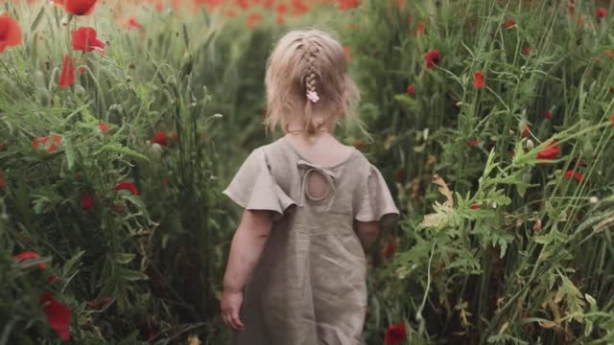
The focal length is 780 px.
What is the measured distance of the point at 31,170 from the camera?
1.91 metres

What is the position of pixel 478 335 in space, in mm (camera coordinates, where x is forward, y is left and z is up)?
(2463, -543, -519)

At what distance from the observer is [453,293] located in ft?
8.48

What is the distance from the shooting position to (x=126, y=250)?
238 centimetres

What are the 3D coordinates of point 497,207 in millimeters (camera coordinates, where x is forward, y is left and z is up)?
(2135, -524, -96)

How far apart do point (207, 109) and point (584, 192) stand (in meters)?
1.81

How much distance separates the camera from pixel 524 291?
2.09 meters

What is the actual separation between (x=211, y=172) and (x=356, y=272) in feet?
2.37

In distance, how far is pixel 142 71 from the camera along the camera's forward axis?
9.83ft

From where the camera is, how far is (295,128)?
2.20m

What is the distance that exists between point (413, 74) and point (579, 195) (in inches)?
37.3

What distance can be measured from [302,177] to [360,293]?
38 centimetres

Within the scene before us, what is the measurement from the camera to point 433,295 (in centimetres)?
262

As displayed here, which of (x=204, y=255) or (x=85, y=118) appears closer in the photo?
(x=85, y=118)

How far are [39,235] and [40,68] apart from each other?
1.74ft

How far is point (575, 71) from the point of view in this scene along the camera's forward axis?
2.42 metres

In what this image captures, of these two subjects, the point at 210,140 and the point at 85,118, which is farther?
the point at 210,140

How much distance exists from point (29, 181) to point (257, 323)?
754mm

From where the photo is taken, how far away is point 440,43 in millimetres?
2604

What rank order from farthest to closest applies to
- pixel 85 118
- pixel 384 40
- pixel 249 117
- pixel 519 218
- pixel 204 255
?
pixel 249 117, pixel 384 40, pixel 204 255, pixel 519 218, pixel 85 118

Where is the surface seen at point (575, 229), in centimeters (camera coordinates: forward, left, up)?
(220, -76, -16)

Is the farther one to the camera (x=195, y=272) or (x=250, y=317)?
(x=195, y=272)

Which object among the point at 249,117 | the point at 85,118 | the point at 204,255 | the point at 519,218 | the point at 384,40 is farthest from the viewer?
the point at 249,117
